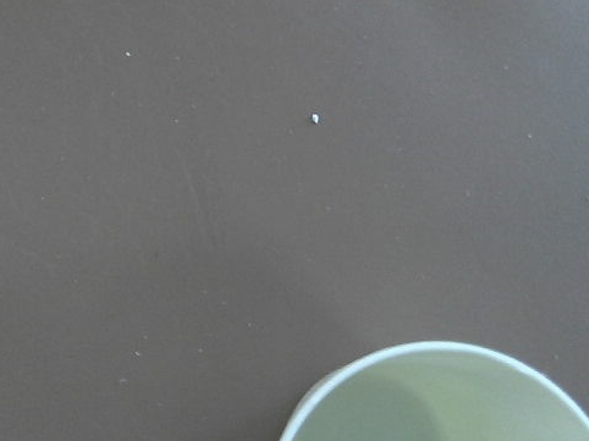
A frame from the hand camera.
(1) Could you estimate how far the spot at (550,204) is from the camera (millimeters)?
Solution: 220 mm
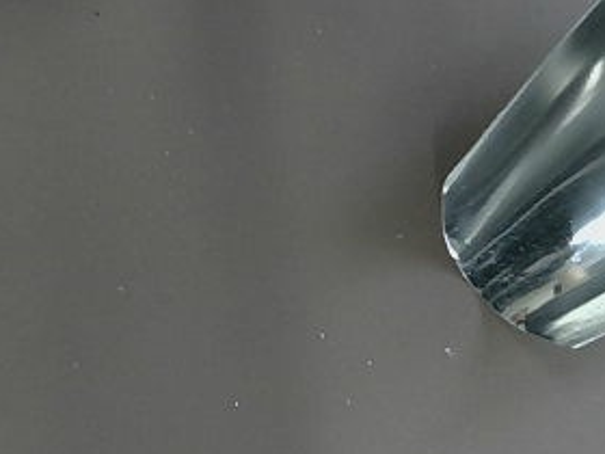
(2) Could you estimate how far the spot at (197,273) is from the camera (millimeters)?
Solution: 355 mm
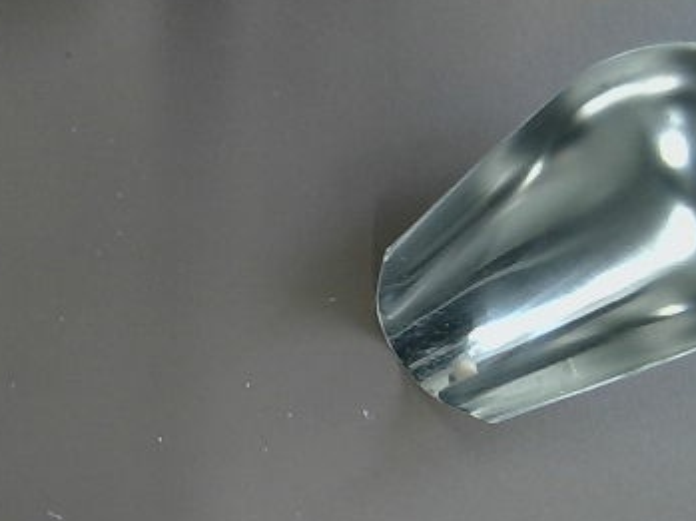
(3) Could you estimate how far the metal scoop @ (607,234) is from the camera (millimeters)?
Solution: 321 mm
